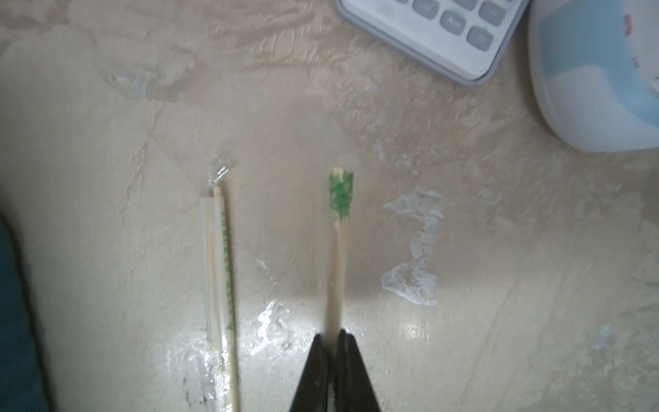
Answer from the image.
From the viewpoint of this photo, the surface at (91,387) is one hundred forty-one millimetres away.
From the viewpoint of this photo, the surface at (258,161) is one hundred thirty-five millimetres away.
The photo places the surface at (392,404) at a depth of one hundred forty-three millimetres.
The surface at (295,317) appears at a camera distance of one hundred thirty-nine millimetres.
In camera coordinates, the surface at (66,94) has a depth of one hundred thirty-three millimetres.
